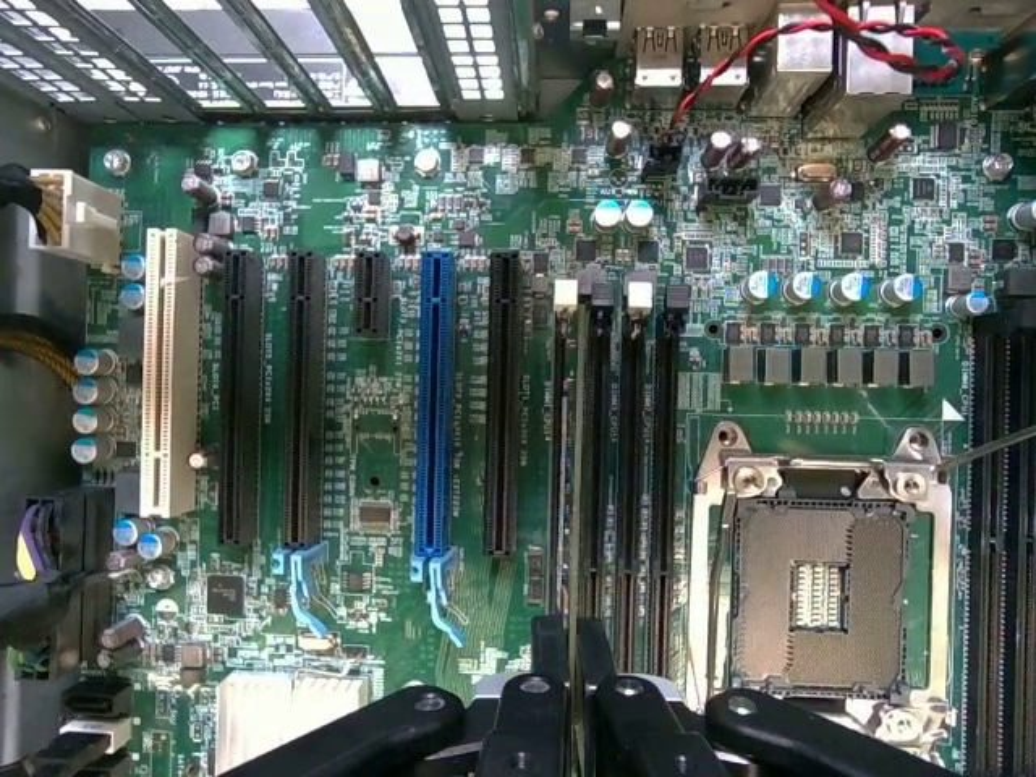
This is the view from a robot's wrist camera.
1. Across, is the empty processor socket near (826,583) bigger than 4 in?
No.
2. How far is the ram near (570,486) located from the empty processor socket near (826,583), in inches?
It's about 3.2 in.
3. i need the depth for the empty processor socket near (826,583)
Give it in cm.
19.0 cm, roughly.
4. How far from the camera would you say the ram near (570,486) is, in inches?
Roughly 7.6 in from the viewpoint.
